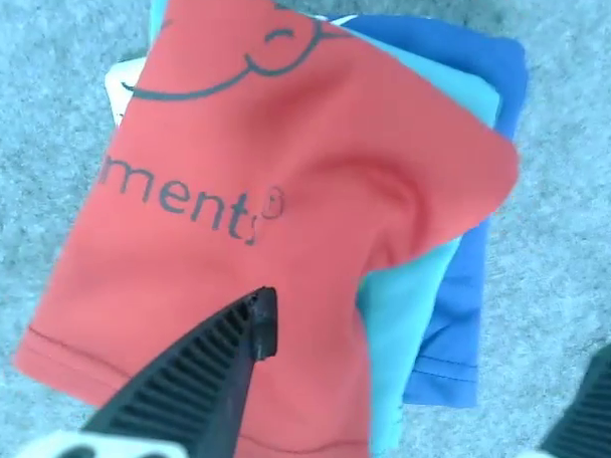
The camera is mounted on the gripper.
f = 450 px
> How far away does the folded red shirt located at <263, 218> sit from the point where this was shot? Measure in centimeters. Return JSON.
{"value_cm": 17.8}
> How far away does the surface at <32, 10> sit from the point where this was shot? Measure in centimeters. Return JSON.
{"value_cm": 21.3}
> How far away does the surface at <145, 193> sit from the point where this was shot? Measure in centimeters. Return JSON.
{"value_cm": 18.1}
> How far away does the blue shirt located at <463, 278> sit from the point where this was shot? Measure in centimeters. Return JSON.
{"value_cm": 18.9}
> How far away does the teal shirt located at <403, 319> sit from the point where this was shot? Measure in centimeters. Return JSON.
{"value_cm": 17.7}
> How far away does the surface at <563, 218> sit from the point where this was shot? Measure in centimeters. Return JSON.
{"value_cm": 22.5}
